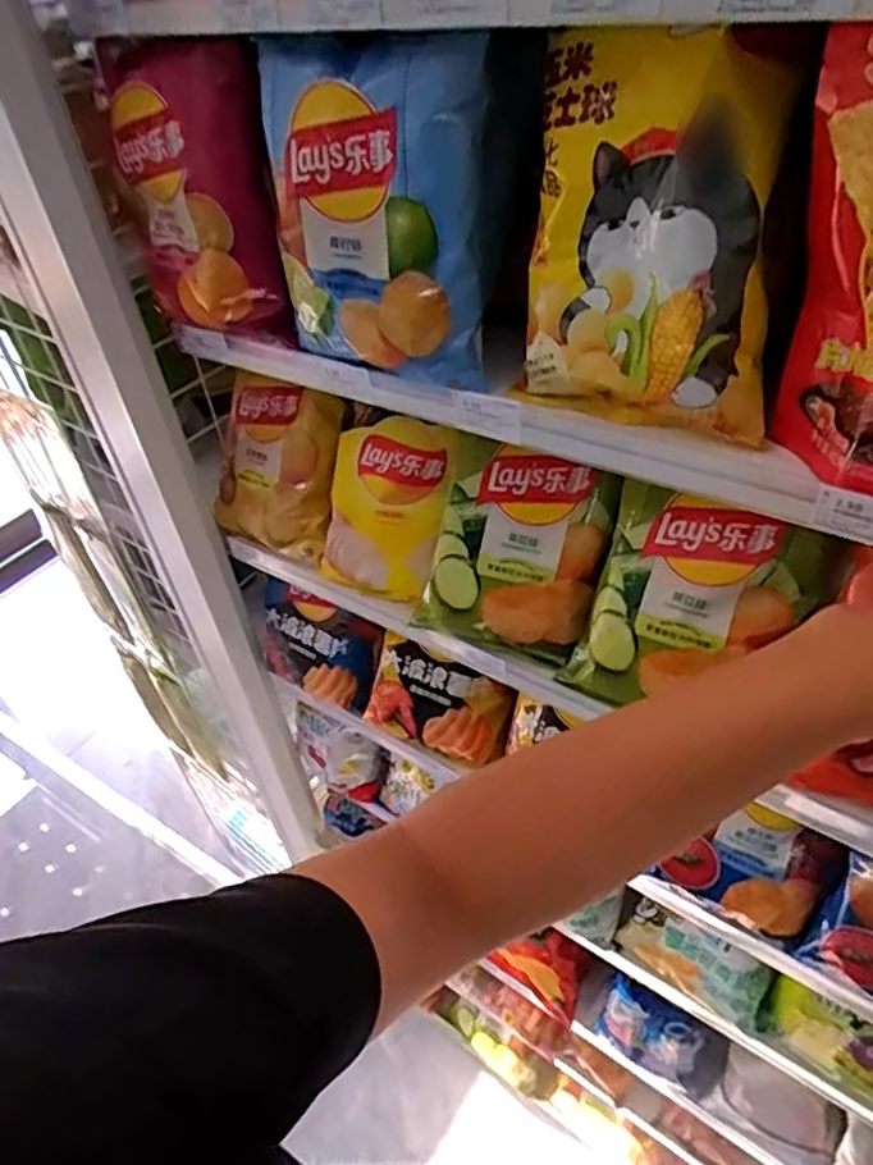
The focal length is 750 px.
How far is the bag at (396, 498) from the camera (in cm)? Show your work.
Endpoints: (407, 417), (365, 593)
Physical size ≈ 16.0 cm
Size in pixels = sqrt((407 - 365)^2 + (593 - 417)^2) = 181 px
Distance = focal length * physical size / size in pixels = 750 * 16.0 / 181 = 66.3 cm
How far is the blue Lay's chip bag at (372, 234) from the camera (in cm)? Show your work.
Endpoints: (391, 36), (391, 373)
Physical size ≈ 21.2 cm
Size in pixels = 373 - 36 = 337 px
Distance = focal length * physical size / size in pixels = 750 * 21.2 / 337 = 47.2 cm
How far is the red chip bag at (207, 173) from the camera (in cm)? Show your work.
Endpoints: (171, 37), (215, 330)
Physical size ≈ 21.4 cm
Size in pixels = sqrt((215 - 171)^2 + (330 - 37)^2) = 296 px
Distance = focal length * physical size / size in pixels = 750 * 21.4 / 296 = 54.2 cm
